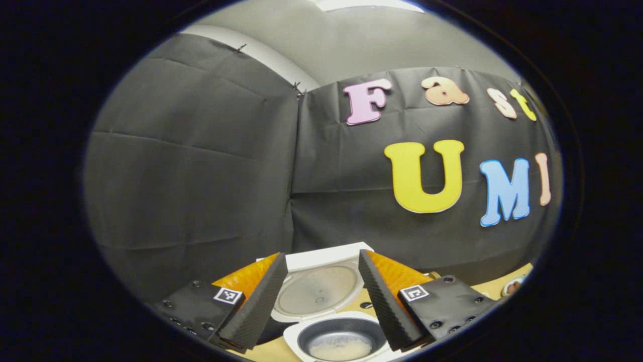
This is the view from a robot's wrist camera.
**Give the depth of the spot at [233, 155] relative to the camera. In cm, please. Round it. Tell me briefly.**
The spot at [233, 155] has a depth from the camera of 62cm.

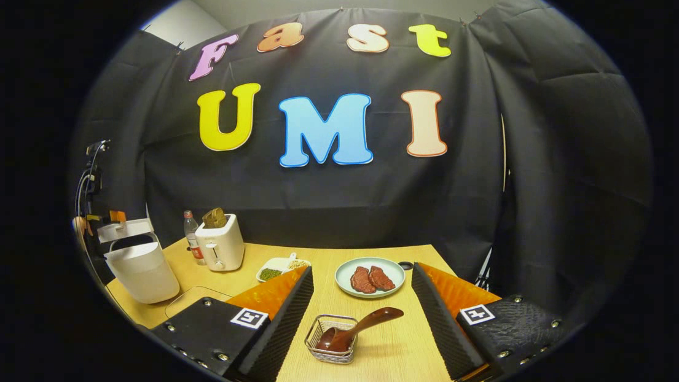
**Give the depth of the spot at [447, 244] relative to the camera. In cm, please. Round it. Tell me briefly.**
The spot at [447, 244] has a depth from the camera of 71cm.

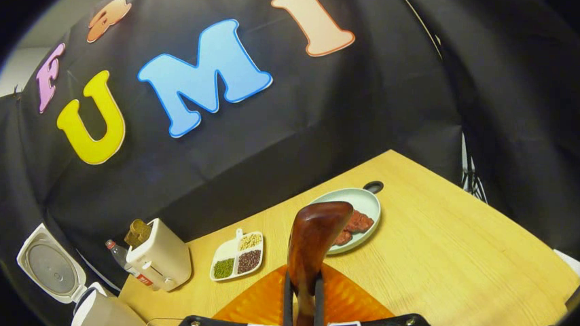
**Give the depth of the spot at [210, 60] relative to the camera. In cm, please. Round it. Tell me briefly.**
The spot at [210, 60] has a depth from the camera of 55cm.

